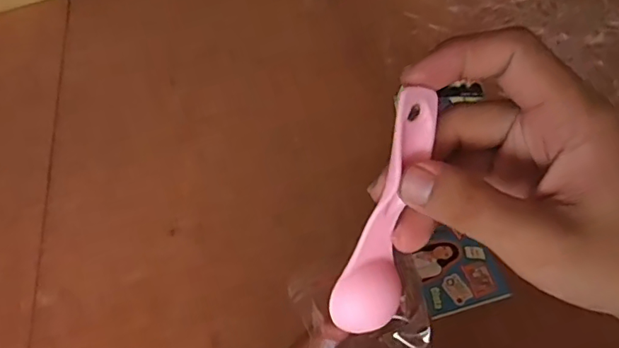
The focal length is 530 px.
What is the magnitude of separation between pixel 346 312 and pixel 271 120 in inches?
10.50

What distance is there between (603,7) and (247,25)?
14.80 inches

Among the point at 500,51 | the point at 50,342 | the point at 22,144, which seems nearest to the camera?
the point at 500,51

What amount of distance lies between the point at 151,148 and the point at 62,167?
7.6 cm

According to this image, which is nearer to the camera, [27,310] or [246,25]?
[27,310]

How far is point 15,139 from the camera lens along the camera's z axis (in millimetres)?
468

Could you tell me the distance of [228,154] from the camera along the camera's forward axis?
0.458 metres

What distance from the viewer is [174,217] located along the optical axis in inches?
16.74

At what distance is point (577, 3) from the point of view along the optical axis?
560 mm

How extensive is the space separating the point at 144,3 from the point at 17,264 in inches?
12.06

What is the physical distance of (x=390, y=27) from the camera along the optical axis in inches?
21.37

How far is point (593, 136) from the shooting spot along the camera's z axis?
0.628 feet

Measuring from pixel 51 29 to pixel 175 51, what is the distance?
14.6 cm

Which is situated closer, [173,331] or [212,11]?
[173,331]

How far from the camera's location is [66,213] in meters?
0.427

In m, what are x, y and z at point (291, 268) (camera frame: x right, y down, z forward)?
(-0.014, 0.071, 0.395)

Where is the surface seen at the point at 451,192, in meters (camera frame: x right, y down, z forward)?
(0.054, 0.007, 0.200)

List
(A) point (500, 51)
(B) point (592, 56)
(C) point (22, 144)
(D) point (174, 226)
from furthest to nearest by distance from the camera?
(B) point (592, 56) > (C) point (22, 144) > (D) point (174, 226) > (A) point (500, 51)

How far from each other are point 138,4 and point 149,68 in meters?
0.101

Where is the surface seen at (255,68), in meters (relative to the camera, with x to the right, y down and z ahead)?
(-0.052, -0.102, 0.509)

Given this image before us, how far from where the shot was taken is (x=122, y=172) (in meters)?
0.449

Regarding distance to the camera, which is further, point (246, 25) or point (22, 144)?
point (246, 25)

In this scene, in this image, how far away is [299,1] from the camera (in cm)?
56.8
